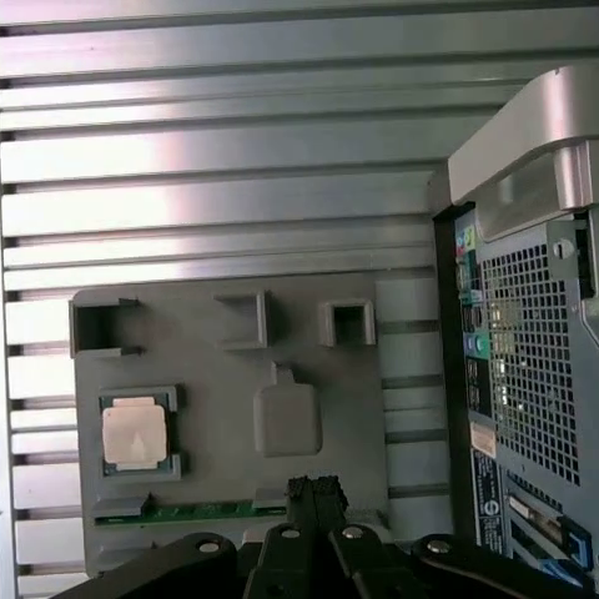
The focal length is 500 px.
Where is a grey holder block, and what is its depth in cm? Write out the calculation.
Position in the image: (346, 318)
Opposite edges: (320, 322), (373, 322)
Span in the image = 373 − 320 = 53 px
Real span ≈ 3.4 cm
Distance = focal length × real span / span in the image = 500 × 3.4 / 53 = 32.1 cm
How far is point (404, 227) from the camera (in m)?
0.365
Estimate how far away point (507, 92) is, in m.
0.368
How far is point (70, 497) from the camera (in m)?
0.357
